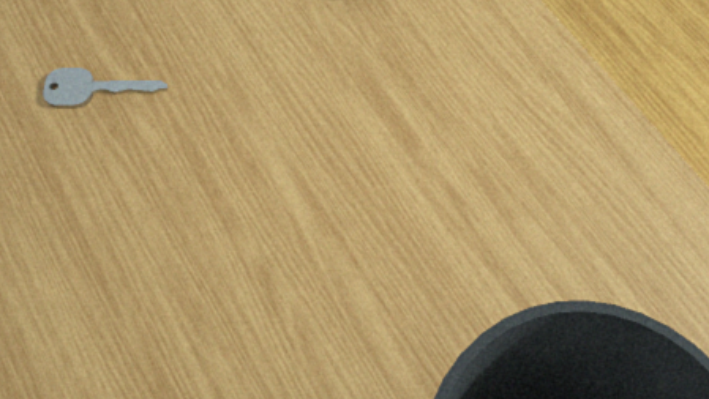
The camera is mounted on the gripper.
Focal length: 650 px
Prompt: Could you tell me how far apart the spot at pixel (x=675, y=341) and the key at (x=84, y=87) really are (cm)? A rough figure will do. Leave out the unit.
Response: 26

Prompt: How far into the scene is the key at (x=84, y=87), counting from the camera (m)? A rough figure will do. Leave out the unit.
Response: 0.30

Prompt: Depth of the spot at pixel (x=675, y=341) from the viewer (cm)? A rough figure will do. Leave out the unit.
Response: 16

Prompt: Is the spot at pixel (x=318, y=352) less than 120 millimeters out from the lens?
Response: nope

